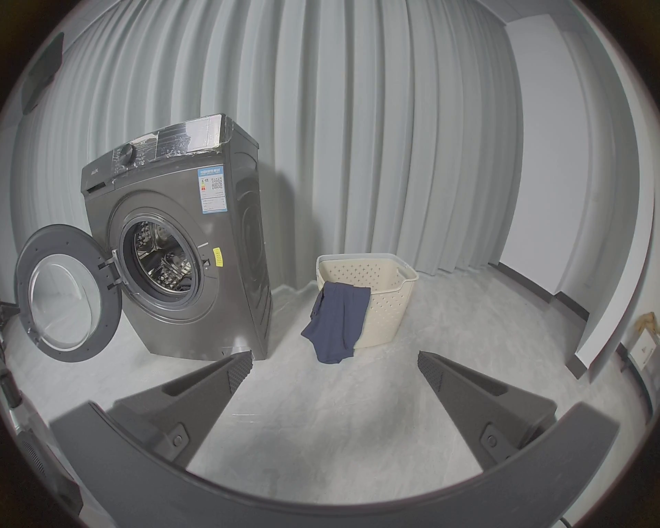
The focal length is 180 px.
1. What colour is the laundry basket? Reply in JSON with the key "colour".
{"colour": "cream"}
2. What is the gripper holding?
The gripper isn't holding anything; its jaws are open and empty.
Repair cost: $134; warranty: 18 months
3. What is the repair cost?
$134
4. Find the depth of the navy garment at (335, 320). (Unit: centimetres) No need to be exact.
59
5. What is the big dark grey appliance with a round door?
It is a front-loading washing machine.
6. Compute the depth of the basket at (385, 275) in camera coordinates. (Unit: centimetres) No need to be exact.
87
